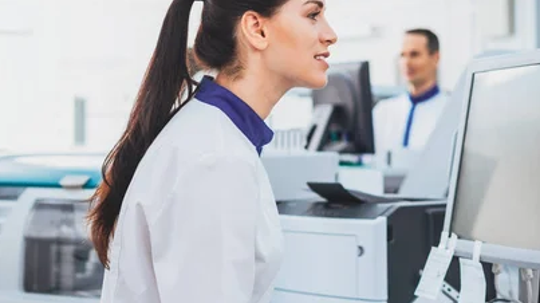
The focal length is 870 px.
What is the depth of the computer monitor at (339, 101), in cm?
339.1
